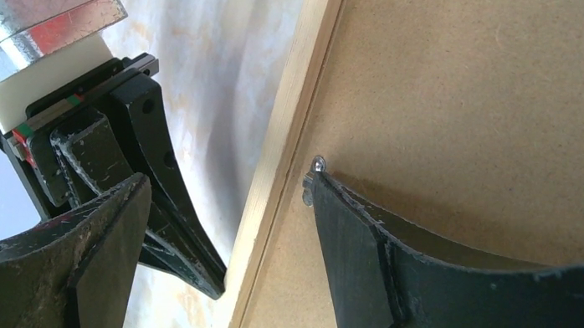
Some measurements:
how far is the brown backing board @ (451,118) off the gripper centerline, left or right?
right 6.9 centimeters
i need the depth for the brown backing board @ (451,118)
approx. 11.1 centimeters
